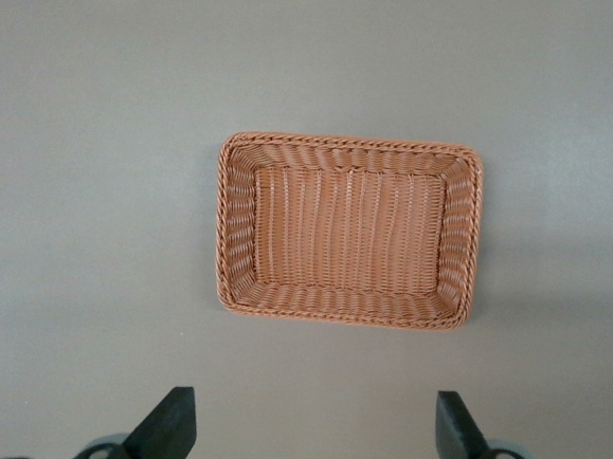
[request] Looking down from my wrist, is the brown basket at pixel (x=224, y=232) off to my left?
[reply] yes
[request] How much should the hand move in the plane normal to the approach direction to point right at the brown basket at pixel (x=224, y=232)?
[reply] 0.149 metres to the left, 0.063 metres up
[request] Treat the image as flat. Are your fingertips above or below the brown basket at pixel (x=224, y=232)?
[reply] below
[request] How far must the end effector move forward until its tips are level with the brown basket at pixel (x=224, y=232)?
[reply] 0.399 metres
